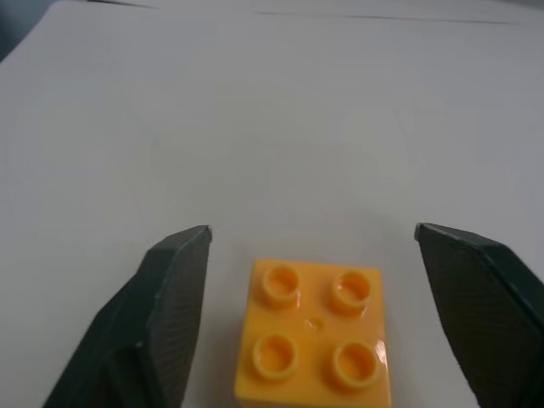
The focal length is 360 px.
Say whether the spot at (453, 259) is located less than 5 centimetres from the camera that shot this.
No.

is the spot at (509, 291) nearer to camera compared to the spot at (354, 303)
Yes.

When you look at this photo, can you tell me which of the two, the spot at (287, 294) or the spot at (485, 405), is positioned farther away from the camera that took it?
The spot at (287, 294) is farther.

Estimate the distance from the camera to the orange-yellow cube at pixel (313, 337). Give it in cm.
Around 8.2 centimetres.

